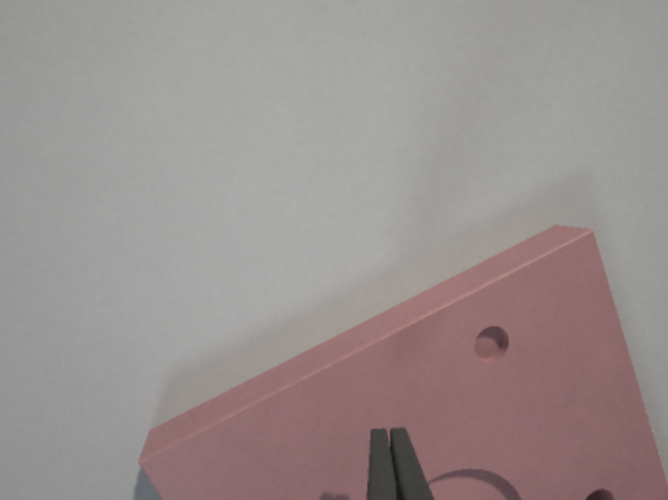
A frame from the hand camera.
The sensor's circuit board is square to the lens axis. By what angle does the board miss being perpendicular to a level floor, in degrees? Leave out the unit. 76
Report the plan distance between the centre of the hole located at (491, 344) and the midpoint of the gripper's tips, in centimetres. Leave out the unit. 5
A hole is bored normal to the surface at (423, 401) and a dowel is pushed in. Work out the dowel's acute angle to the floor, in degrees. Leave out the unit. 90
